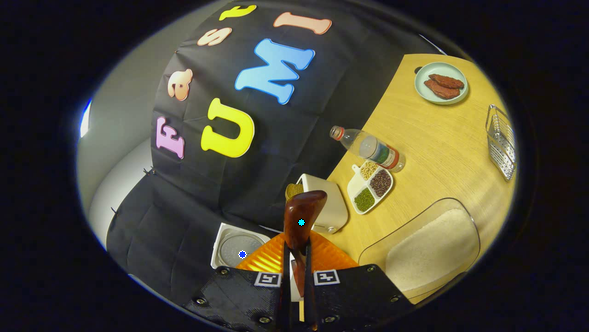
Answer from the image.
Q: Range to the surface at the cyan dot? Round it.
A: 4 inches
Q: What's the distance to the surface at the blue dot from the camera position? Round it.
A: 18 inches
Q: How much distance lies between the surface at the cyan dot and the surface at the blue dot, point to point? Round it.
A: 22 inches
